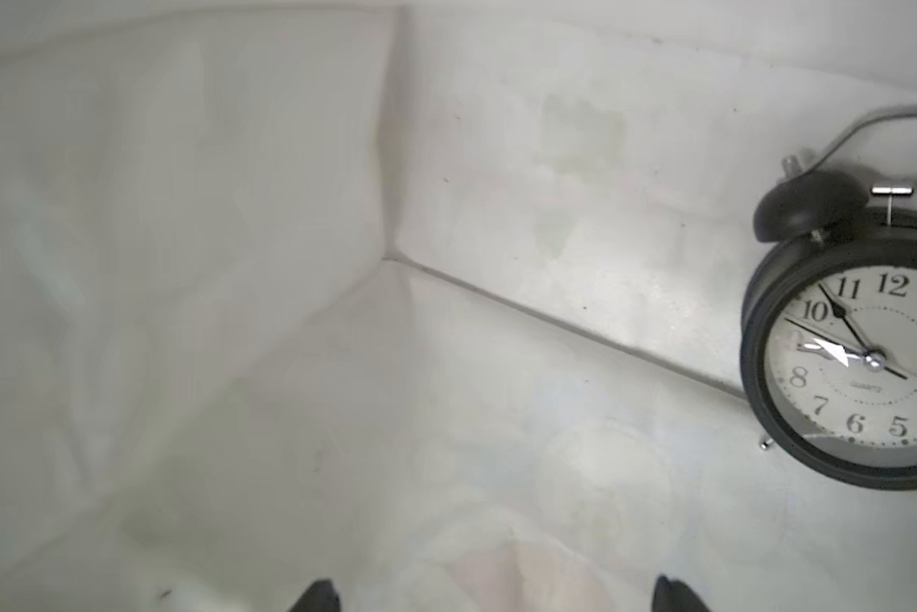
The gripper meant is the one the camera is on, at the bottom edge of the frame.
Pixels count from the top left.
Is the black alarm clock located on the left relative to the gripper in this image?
nope
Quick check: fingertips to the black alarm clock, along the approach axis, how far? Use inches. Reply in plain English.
4 inches forward.
